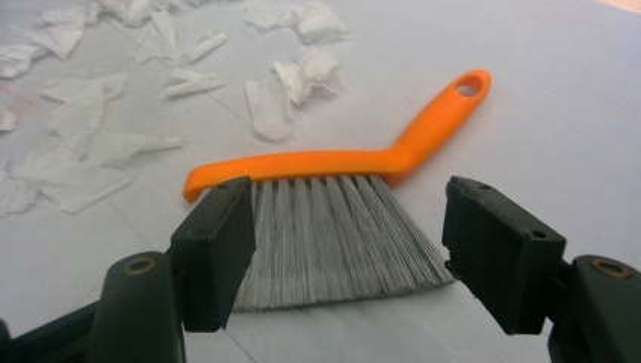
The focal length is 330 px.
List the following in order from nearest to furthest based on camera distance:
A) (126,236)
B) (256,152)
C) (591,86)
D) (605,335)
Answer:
(605,335) < (126,236) < (256,152) < (591,86)

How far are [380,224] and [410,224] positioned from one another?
1.5 cm

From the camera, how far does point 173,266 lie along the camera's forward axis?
0.224ft

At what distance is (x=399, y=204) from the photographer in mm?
166

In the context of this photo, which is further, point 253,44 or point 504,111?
point 253,44

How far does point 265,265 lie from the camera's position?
0.15 meters

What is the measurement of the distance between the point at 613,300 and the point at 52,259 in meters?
0.21

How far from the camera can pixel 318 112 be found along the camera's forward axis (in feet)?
0.71

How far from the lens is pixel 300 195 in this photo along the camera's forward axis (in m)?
0.17

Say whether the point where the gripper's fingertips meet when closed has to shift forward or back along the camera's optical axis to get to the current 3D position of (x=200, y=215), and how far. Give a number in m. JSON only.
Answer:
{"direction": "back", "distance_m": 0.035}

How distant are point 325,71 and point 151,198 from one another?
132mm

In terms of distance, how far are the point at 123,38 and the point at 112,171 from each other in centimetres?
13.6

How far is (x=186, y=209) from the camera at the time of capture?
0.586 feet

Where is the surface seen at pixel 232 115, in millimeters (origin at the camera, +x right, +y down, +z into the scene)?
(-57, -44, 216)

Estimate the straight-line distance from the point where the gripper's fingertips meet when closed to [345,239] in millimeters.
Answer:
47

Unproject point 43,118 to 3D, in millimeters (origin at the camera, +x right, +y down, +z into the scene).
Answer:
(-184, -42, 217)

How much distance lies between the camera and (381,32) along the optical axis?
26.5cm

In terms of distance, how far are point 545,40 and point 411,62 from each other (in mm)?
114

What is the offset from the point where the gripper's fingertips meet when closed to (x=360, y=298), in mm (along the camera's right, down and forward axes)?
(10, 45, 38)

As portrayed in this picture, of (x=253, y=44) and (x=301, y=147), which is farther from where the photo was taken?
(x=253, y=44)

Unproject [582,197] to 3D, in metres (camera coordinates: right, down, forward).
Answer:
(0.148, 0.008, 0.182)

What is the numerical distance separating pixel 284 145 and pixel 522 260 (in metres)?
0.15

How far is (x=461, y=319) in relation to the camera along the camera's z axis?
0.15 m

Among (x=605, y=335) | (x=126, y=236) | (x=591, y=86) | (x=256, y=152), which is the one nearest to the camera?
(x=605, y=335)

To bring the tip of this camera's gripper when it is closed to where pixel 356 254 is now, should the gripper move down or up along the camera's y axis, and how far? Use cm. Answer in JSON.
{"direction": "down", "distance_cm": 2.5}

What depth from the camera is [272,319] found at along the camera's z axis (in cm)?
14.6

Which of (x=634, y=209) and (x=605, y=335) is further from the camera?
(x=634, y=209)
